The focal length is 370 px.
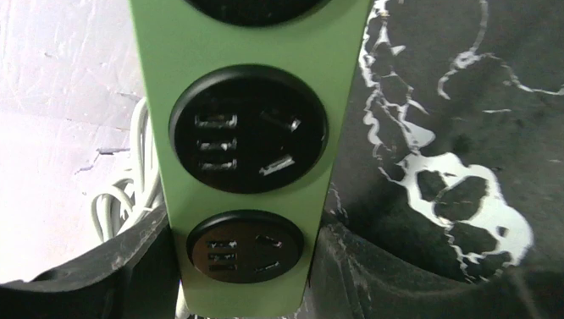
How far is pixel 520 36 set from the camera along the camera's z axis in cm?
10.7

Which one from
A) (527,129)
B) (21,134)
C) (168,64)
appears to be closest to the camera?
(168,64)

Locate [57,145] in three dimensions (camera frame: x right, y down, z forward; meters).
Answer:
(-0.200, -0.013, 0.309)

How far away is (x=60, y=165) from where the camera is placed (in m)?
0.326

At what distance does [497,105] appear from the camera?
4.31 inches

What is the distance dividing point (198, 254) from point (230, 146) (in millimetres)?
44

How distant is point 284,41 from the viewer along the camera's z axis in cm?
7.3

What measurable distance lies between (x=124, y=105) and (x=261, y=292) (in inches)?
9.04

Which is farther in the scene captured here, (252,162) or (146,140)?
(146,140)

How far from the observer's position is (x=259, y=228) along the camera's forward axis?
0.348 feet

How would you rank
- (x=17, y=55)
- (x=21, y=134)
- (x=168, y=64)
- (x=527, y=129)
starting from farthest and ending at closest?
(x=21, y=134), (x=17, y=55), (x=527, y=129), (x=168, y=64)

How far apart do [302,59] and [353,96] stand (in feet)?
0.254

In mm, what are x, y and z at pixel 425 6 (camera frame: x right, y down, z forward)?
(49, -53, 130)

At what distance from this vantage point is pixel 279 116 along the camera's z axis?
0.267 feet

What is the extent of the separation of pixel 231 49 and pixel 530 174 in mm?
85

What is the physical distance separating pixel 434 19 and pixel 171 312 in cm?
13.2

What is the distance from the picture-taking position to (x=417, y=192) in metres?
0.125

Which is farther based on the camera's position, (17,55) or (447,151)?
(17,55)

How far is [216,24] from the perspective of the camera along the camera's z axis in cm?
7.0

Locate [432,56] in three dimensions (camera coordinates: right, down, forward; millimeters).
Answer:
(50, -34, 126)

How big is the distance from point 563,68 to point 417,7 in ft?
0.167

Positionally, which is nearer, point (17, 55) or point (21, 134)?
point (17, 55)

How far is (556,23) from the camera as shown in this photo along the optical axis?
0.331ft
